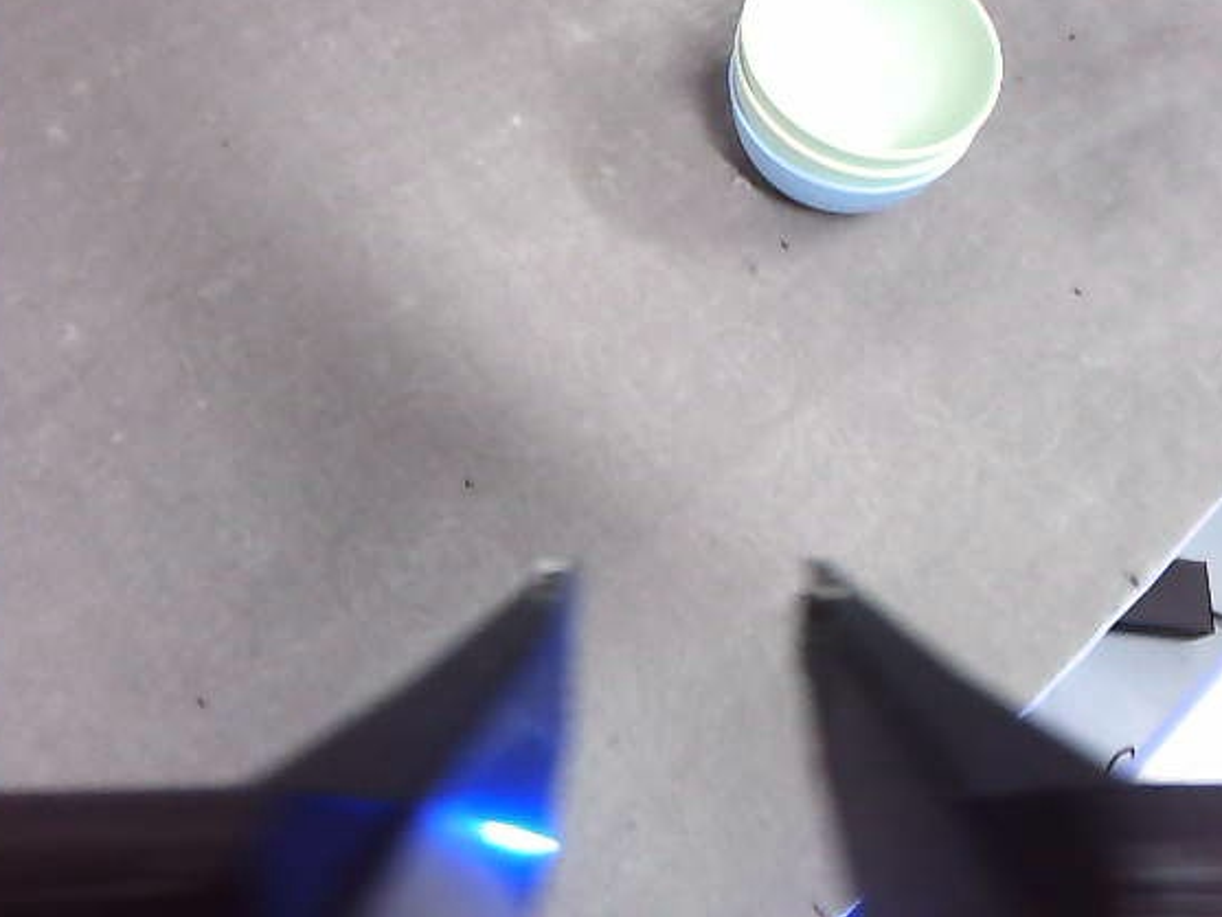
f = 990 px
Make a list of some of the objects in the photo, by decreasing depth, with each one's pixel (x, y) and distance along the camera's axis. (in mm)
blue bowl: [812, 189], 545 mm
light green bowl: [762, 115], 531 mm

